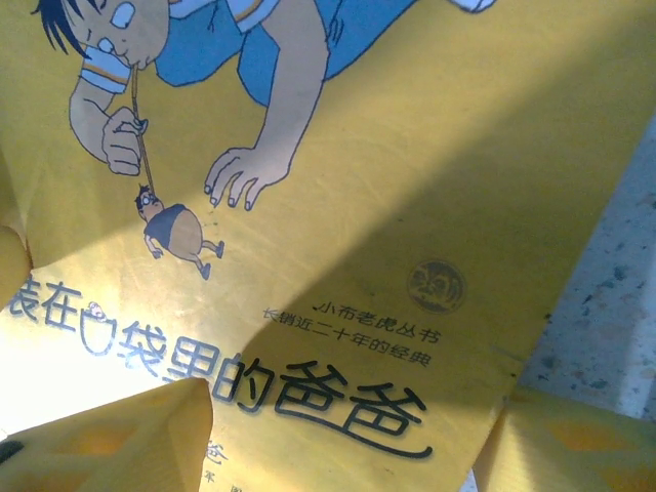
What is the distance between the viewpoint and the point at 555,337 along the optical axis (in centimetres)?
8.3

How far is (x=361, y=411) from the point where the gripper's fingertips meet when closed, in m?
0.007

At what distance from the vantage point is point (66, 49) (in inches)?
3.55

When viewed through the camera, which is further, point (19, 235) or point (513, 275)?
point (19, 235)

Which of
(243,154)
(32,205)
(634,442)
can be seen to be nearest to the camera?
(634,442)

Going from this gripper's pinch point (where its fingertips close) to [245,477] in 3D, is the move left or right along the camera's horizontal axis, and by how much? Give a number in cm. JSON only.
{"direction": "left", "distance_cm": 2.3}

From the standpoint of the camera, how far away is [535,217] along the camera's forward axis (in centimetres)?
7.3

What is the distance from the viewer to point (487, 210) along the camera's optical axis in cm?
7.5

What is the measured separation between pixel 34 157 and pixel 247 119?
0.202ft

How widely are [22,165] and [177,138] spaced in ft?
0.160

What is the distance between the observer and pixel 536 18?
0.214 feet

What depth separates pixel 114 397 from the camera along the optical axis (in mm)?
113

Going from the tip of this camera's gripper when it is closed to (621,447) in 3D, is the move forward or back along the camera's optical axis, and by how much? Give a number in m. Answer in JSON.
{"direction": "back", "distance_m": 0.031}

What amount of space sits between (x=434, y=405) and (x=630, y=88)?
6.8 centimetres

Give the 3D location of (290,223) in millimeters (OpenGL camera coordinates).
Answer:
(-8, 6, -86)

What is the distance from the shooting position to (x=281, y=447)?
0.099 m

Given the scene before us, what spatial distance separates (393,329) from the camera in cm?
8.5

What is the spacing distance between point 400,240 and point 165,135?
0.186ft

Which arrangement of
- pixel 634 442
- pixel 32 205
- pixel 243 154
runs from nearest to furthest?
1. pixel 634 442
2. pixel 243 154
3. pixel 32 205

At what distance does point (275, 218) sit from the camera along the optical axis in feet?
0.285

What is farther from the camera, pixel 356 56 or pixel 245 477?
pixel 245 477

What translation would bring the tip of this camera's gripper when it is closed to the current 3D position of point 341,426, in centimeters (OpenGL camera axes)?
(0.1, -0.7, 0.0)

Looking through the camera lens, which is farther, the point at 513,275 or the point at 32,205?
the point at 32,205

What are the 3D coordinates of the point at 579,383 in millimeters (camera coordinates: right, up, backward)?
(53, -28, -84)

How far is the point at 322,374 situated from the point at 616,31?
0.084 meters

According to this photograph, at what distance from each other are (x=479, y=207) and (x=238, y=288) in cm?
5.5

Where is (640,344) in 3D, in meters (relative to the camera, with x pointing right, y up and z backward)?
(0.061, -0.019, -0.078)
